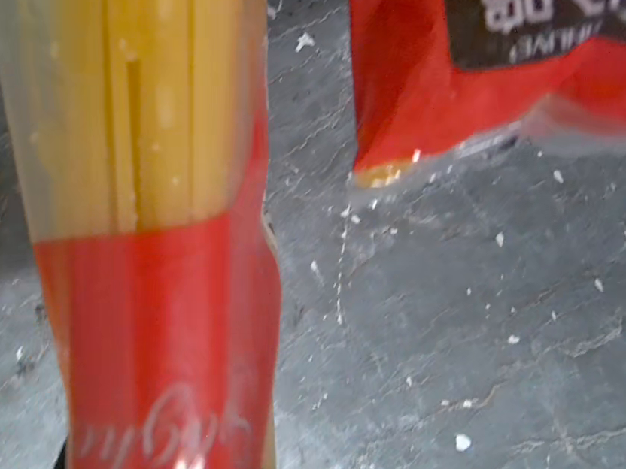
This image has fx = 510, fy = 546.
I want to know how far the point at (373, 412) is from the camera.
A) 58 cm B) 28 cm C) 40 cm
-> B
Looking at this photo, what's the depth of the point at (320, 428)?
A) 16 cm B) 26 cm C) 76 cm D) 45 cm
-> B
Need depth of the point at (413, 279) from the camera.
A) 29 cm B) 59 cm C) 119 cm D) 241 cm
-> A
Can you tell me which is farther away, the point at (311, 398) or the point at (499, 219)?
A) the point at (311, 398) B) the point at (499, 219)
-> B
So how far away from us is the point at (468, 355) in this picture?
A) 15 cm B) 58 cm C) 30 cm
-> C
How far is it from the point at (413, 279) over to the point at (373, 412)?
A) 6 cm B) 3 cm
-> A
